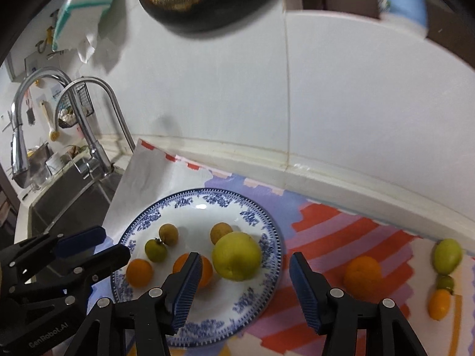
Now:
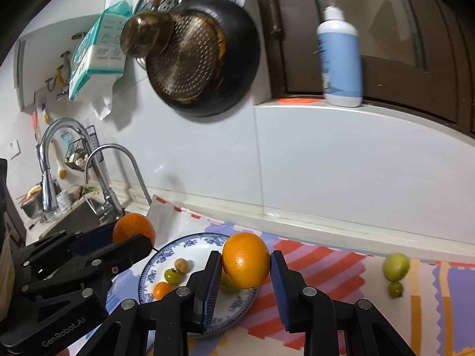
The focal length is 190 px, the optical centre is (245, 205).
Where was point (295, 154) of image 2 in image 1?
[343, 80]
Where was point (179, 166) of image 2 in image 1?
[174, 102]
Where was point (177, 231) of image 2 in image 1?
[168, 187]
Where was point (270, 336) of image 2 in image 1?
[293, 350]
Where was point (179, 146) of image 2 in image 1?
[175, 75]
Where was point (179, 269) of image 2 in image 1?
[165, 241]
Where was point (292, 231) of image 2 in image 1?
[328, 192]
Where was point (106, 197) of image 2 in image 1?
[91, 151]
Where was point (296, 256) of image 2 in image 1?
[330, 229]
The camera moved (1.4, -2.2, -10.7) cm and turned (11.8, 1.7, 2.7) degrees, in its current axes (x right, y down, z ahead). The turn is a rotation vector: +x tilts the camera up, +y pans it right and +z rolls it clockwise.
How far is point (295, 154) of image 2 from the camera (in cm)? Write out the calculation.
In image 1: (343, 80)
Lens distortion: too large to triangulate
Depth ≈ 27.5 cm
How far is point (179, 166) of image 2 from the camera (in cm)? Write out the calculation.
In image 1: (174, 102)
Lens distortion: too large to triangulate
Depth ≈ 40.7 cm
